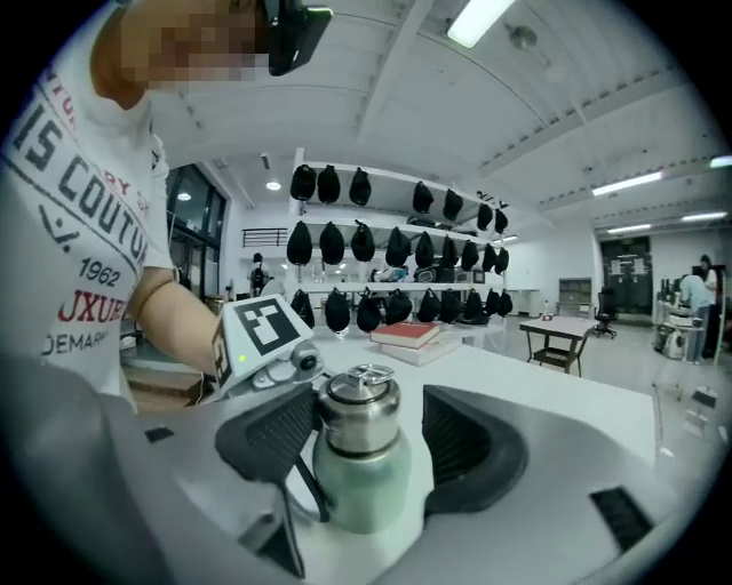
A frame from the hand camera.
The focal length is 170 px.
nearest to cam (the spot at (283, 352)|the spot at (438, 232)) - the spot at (283, 352)
which farther the spot at (291, 253) or the spot at (461, 199) - the spot at (461, 199)
viewer distance to the spot at (248, 235) - 5.64 m
how much farther the spot at (231, 294) is than the spot at (381, 186) - 3.69 m
